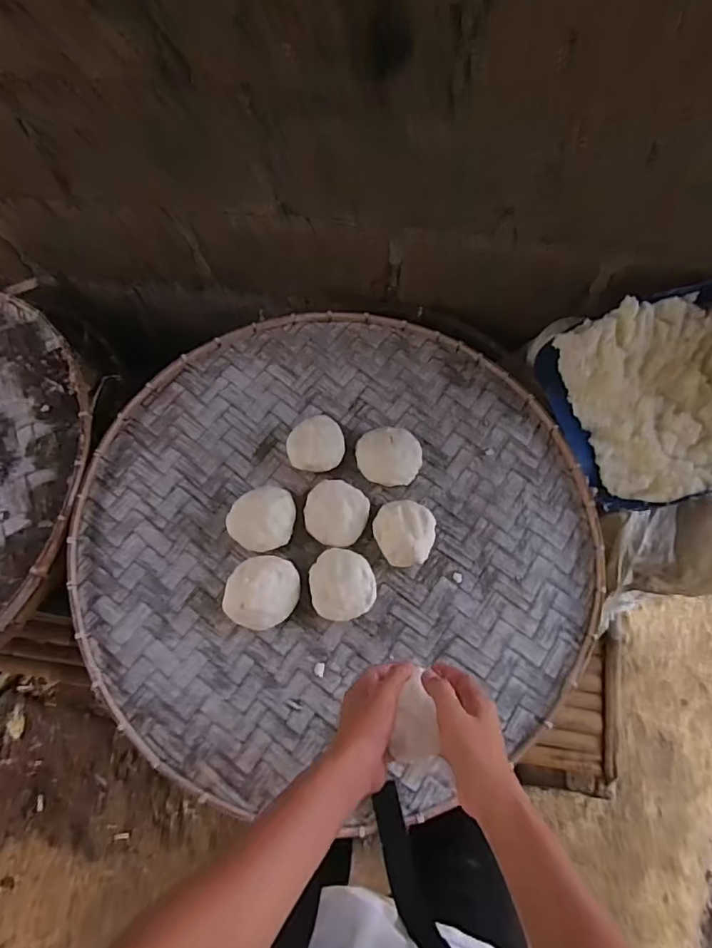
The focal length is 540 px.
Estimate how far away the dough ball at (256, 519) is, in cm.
75.9
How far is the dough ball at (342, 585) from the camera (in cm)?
72.1
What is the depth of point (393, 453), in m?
0.78
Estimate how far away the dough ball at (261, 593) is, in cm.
71.4
